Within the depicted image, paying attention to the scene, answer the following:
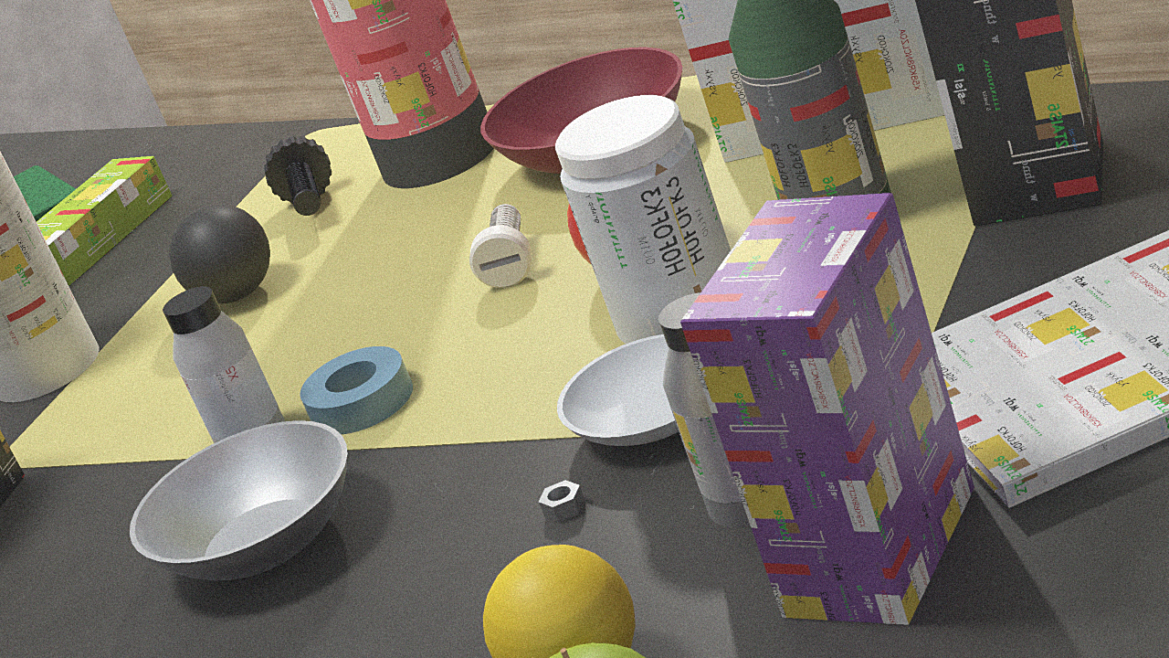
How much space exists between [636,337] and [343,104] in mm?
998

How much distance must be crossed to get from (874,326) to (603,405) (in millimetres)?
277

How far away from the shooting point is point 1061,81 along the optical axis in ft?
3.581

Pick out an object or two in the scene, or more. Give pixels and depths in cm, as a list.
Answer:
- ball (220, 251): 134.3 cm
- box (832, 407): 82.4 cm

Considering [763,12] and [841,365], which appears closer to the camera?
[841,365]

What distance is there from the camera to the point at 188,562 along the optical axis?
3.407 feet

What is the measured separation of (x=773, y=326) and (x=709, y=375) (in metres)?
0.043

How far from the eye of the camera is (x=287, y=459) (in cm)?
113.4

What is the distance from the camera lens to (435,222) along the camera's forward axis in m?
1.392

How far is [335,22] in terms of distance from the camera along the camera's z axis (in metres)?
1.399

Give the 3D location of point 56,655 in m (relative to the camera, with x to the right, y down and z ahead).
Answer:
(-0.276, 0.171, 1.073)

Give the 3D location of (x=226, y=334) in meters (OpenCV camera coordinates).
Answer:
(-0.203, 0.003, 1.163)

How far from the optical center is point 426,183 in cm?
145.0

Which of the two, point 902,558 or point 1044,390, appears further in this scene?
point 1044,390

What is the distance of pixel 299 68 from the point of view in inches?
81.64

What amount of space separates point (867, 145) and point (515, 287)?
0.238 meters

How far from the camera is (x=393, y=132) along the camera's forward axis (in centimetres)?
143.3

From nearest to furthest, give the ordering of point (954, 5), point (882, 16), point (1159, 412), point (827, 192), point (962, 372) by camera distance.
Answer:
point (1159, 412)
point (962, 372)
point (954, 5)
point (827, 192)
point (882, 16)
